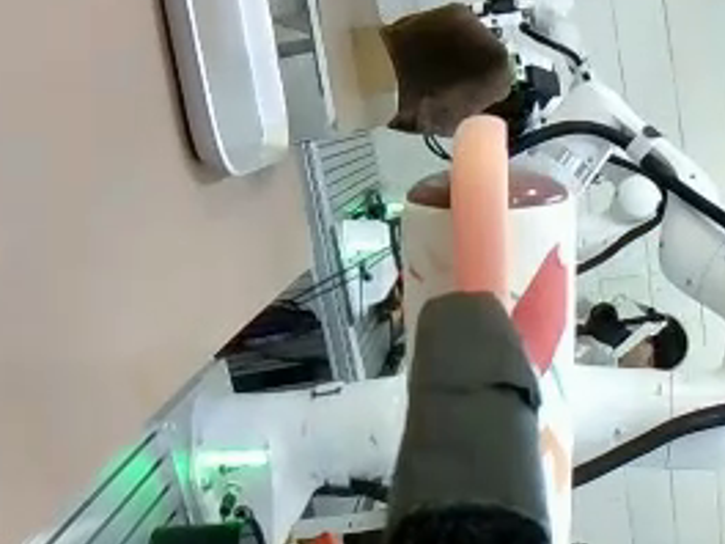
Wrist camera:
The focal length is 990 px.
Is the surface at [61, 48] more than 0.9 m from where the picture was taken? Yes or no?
no
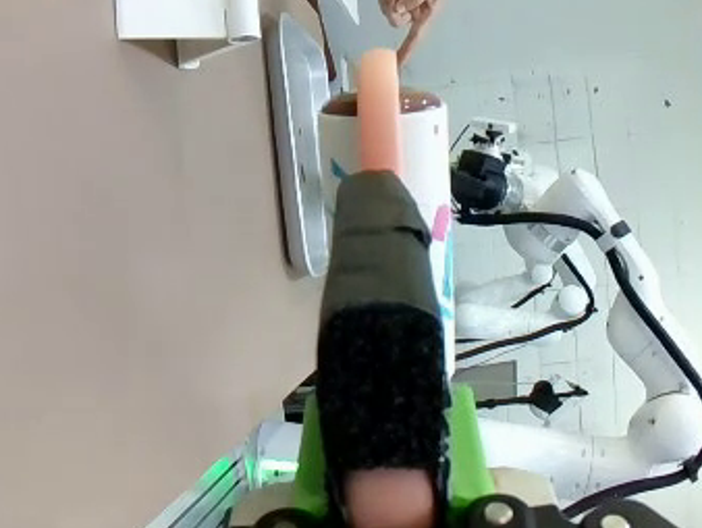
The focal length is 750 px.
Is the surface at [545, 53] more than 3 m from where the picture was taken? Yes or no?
yes
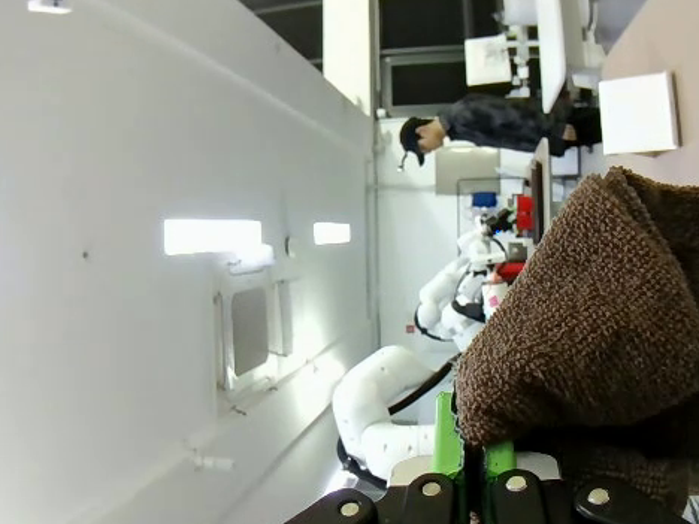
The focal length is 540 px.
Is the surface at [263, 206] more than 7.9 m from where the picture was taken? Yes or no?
no
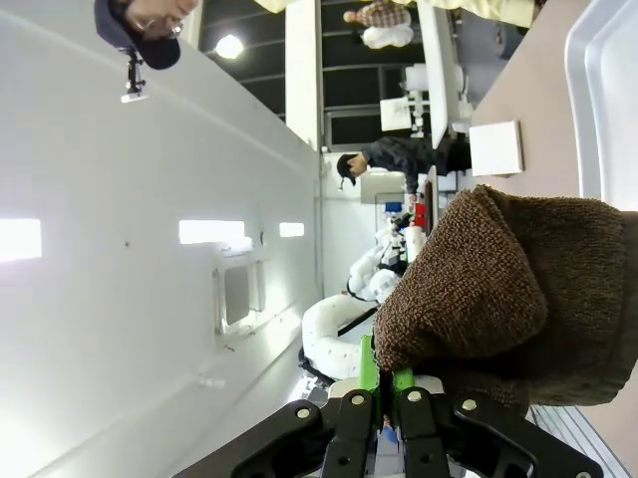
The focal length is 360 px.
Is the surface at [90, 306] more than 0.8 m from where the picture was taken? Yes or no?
yes
